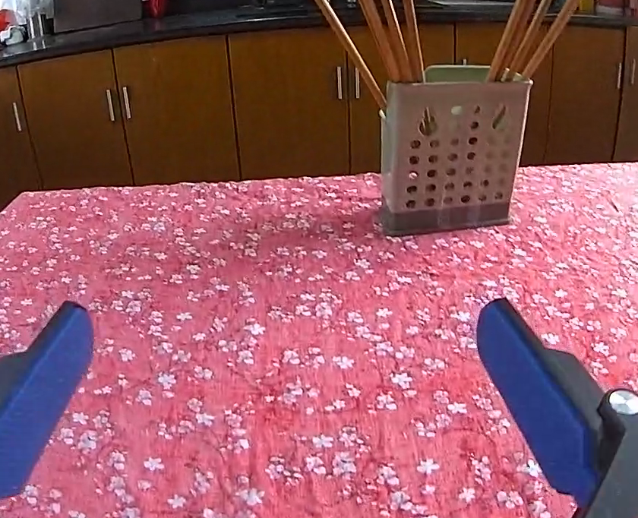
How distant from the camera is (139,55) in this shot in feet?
4.245

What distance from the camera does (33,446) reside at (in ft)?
0.251

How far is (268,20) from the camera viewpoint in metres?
1.295

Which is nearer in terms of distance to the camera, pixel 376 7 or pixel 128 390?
pixel 128 390

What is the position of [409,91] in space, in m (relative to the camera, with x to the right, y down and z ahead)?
(0.073, -0.131, 0.350)

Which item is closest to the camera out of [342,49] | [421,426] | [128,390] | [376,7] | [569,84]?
[421,426]

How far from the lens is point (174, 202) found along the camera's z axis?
49.8cm

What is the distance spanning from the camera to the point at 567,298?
1.091 feet

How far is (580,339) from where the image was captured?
29.4 cm

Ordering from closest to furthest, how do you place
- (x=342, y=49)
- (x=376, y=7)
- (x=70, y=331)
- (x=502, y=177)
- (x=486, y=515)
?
(x=70, y=331)
(x=486, y=515)
(x=376, y=7)
(x=502, y=177)
(x=342, y=49)

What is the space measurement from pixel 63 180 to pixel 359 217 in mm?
1423

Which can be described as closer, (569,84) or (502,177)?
(502,177)

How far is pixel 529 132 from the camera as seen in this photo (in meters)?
1.602

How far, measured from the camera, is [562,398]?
3.10 inches

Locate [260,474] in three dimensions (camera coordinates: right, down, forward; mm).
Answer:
(-28, 114, 226)

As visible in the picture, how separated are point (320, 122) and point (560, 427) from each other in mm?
1497

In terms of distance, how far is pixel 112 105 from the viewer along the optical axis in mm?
1370

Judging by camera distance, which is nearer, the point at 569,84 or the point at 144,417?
the point at 144,417

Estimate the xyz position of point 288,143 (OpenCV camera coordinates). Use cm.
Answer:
(-9.9, -38.4, 151.9)

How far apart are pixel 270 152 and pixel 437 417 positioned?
1372mm

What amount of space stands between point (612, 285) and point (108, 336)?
39.8 centimetres

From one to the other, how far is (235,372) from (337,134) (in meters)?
1.332

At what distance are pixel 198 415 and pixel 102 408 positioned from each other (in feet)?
0.202
